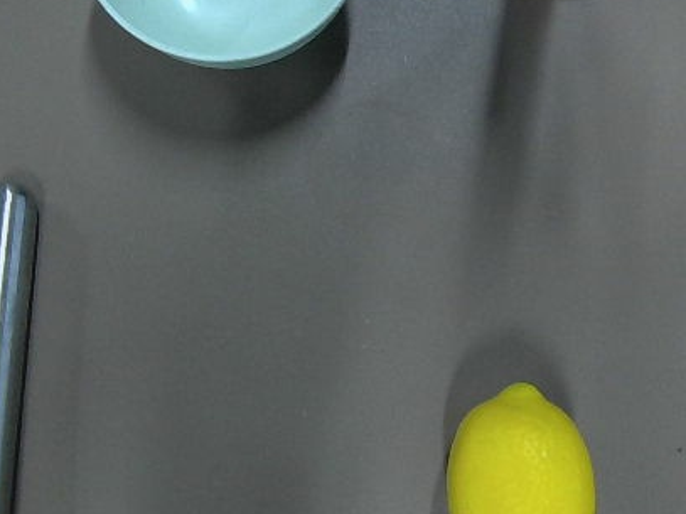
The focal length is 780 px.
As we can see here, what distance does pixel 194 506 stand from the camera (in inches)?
15.01

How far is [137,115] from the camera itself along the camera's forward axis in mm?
402

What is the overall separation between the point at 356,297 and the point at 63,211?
15.4 centimetres

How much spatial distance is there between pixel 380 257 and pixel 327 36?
0.393 feet

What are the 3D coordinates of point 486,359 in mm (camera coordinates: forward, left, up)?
(387, -71, -51)

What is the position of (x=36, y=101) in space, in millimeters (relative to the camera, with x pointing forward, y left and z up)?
(403, 158, 80)

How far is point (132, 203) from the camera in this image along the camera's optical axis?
0.40 meters

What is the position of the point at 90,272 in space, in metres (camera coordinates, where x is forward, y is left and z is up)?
(0.393, 0.126, -0.007)

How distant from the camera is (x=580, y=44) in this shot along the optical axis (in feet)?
1.32

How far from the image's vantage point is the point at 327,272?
0.39 metres

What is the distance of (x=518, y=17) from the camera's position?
40.5 centimetres

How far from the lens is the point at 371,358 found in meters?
0.39

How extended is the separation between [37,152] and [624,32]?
311 mm

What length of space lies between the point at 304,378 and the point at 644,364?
0.17 meters

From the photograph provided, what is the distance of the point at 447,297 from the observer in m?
0.39

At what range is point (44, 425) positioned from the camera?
15.19 inches

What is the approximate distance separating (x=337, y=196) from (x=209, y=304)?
0.275 feet

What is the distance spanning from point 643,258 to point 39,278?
0.30 m
